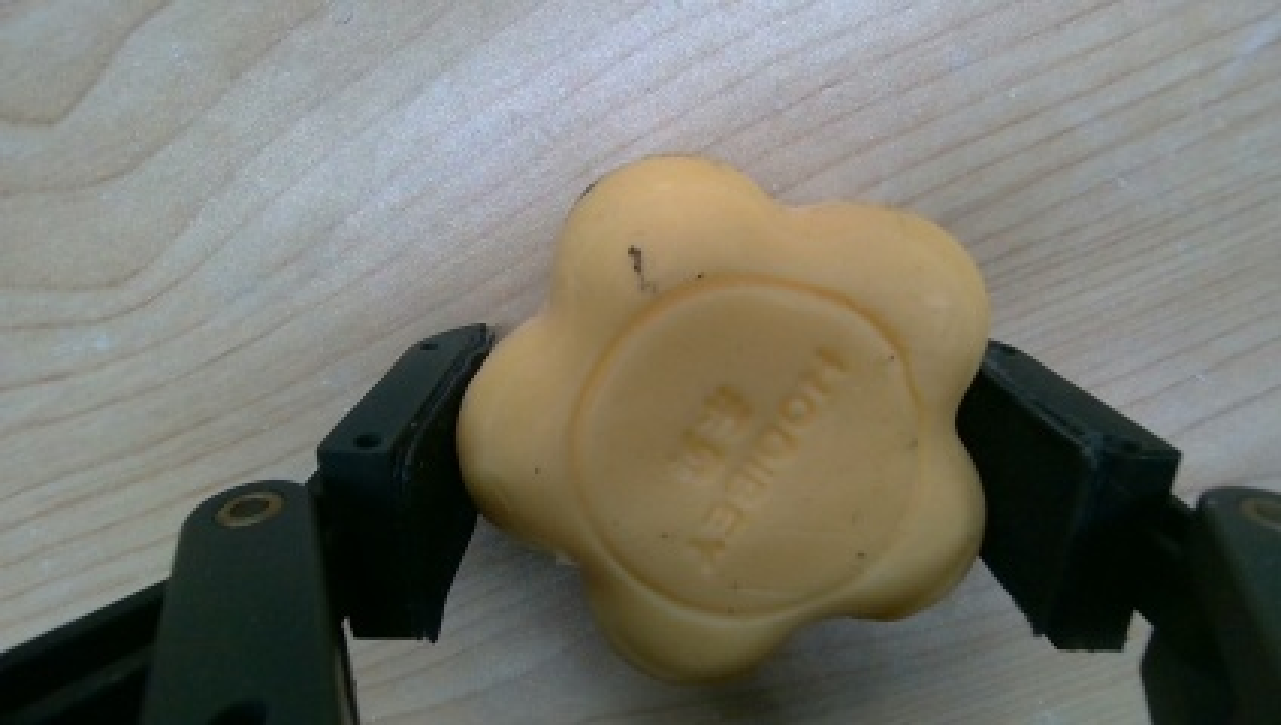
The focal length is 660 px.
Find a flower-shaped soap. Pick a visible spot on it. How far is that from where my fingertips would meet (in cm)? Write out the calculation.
Where the fingertips would meet: at (699, 374), depth ≈ 11.2 cm
Flower-shaped soap: at (708, 445), depth ≈ 6.4 cm
Forward = object depth - fingertip depth = 6.4 - 11.2 = -4.8 cm
Right of the fingertips ≈ -0.3 cm
Down from the fingertips ≈ 0.6 cm
Straight-line distance = sqrt(forward^2 + right^2 + down^2) = sqrt((-4.8)^2 + (-0.3)^2 + 0.6^2) = 4.8 cm
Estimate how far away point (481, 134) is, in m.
0.095
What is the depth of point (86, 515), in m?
0.108
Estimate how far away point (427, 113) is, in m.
0.095
